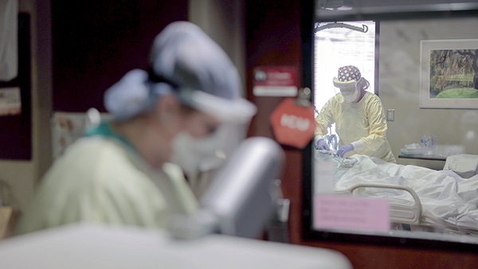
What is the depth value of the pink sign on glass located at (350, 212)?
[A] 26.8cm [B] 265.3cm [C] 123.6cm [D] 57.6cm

B

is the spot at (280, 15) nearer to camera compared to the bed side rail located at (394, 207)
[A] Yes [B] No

A

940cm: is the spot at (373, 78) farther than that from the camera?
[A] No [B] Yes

A

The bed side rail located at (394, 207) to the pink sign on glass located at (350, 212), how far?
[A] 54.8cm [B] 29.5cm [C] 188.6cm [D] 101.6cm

C

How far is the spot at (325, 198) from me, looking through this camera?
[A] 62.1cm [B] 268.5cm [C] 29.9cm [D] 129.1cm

B

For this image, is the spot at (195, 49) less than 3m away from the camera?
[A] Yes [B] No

A

